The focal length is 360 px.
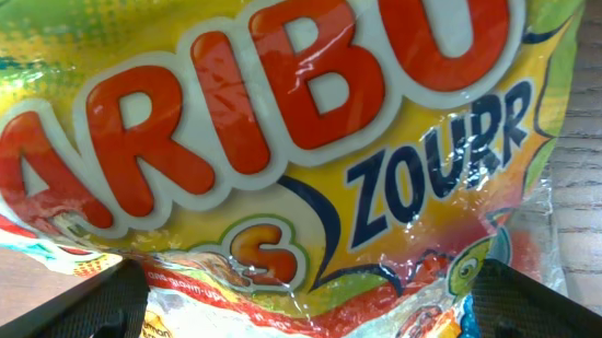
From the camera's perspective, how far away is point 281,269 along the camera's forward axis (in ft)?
0.21

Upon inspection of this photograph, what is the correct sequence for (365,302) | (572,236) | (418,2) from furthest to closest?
(572,236)
(365,302)
(418,2)

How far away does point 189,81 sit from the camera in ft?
0.18

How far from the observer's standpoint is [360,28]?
0.170 feet

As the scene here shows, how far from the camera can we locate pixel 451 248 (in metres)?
0.07

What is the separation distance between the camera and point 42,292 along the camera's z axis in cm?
12.1

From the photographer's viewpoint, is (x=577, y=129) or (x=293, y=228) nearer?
(x=293, y=228)

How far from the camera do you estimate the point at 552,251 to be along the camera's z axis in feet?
0.35

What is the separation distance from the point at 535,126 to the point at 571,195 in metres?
0.05

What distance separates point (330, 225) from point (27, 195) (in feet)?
0.17

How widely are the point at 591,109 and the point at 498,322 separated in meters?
0.06

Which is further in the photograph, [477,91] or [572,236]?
[572,236]

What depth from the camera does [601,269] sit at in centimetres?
11.2

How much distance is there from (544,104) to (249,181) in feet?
0.18

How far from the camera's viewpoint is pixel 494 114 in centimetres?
6.0

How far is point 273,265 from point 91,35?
4.9 centimetres

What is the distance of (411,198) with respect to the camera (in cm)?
6.4

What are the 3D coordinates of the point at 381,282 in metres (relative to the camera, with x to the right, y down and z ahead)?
(0.016, 0.022, 0.070)

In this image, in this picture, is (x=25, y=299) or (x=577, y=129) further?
(x=25, y=299)

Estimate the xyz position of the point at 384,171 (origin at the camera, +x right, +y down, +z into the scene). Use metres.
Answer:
(0.014, 0.000, 0.060)

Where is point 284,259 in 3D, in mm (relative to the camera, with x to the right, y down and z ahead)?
(-3, 16, 64)

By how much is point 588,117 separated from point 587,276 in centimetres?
6.1

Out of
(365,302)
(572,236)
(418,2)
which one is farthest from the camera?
(572,236)
